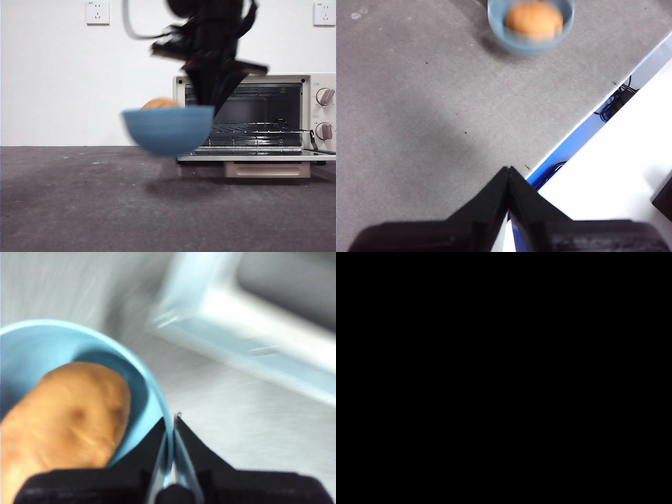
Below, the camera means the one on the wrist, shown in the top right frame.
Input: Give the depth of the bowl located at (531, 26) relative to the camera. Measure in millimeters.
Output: 371
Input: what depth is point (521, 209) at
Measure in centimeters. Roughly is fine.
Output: 9
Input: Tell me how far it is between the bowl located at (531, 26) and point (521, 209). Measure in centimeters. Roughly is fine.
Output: 34
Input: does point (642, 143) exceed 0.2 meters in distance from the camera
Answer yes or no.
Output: Yes.
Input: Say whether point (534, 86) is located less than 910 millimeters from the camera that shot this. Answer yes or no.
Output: Yes.
